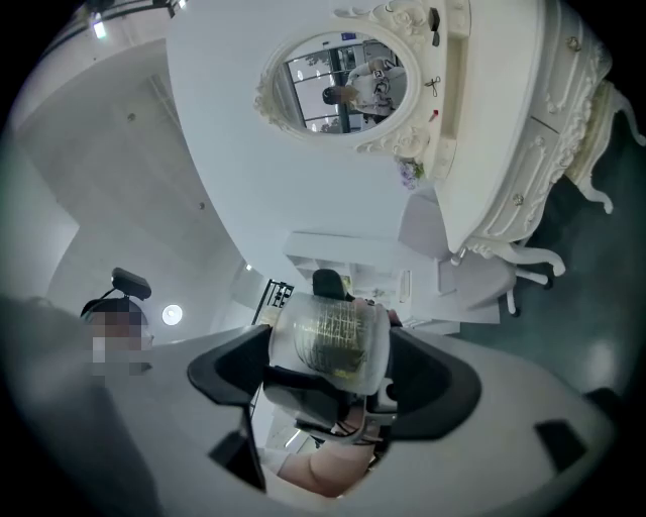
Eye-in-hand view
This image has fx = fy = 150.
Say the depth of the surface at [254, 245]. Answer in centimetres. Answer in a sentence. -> In this image, the depth of the surface at [254, 245] is roughly 217.9 centimetres.
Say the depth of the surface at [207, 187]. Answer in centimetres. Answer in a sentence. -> In this image, the depth of the surface at [207, 187] is roughly 126.1 centimetres.
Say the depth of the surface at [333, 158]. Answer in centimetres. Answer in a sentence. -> In this image, the depth of the surface at [333, 158] is roughly 77.7 centimetres.
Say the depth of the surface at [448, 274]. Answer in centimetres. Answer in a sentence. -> In this image, the depth of the surface at [448, 274] is roughly 97.4 centimetres.
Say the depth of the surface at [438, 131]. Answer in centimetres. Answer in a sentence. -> In this image, the depth of the surface at [438, 131] is roughly 37.8 centimetres.
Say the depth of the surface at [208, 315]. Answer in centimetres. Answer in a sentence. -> In this image, the depth of the surface at [208, 315] is roughly 392.2 centimetres.
